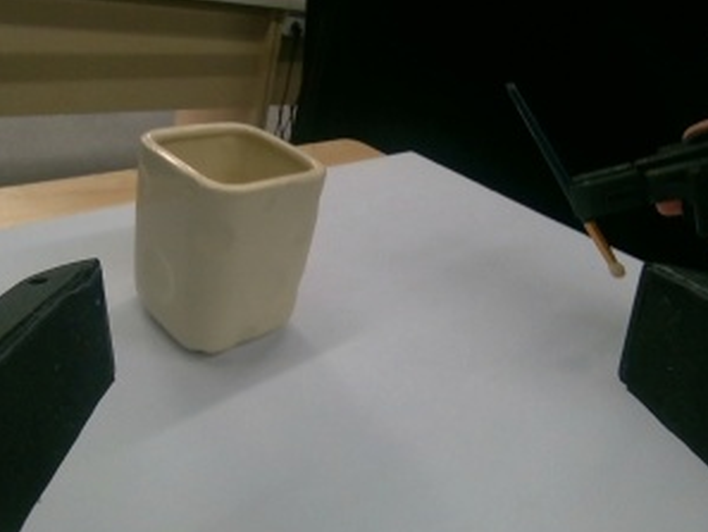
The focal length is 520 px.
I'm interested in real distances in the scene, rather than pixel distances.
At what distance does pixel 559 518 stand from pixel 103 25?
162.3 centimetres

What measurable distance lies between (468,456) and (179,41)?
166.7 cm

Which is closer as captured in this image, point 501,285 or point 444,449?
point 444,449

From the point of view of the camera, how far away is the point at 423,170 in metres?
0.654

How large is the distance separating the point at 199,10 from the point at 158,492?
1694 mm

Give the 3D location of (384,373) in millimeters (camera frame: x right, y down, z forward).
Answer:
(19, 66, 321)

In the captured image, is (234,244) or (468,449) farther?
(468,449)

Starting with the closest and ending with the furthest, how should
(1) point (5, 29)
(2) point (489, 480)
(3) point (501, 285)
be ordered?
(2) point (489, 480), (3) point (501, 285), (1) point (5, 29)

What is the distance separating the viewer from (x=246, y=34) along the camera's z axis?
1.757 m

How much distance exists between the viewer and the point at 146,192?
26.5 centimetres

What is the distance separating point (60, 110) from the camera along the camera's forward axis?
57.06 inches

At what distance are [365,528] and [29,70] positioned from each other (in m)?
1.555

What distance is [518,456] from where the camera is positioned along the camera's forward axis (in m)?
0.290

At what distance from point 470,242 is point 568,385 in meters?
0.187

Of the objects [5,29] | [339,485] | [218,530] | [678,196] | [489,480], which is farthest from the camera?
[5,29]

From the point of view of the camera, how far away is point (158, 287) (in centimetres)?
28.1

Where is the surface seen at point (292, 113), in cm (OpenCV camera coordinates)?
(-23.4, -57.0, 192.9)

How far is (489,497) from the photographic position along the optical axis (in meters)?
0.262

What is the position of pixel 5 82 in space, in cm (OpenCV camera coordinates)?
(-92.9, -49.2, 130.9)

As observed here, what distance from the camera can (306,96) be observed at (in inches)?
64.64

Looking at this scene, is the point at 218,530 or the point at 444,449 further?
the point at 444,449

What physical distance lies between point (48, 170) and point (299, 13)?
1.094m

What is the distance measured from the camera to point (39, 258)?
328mm
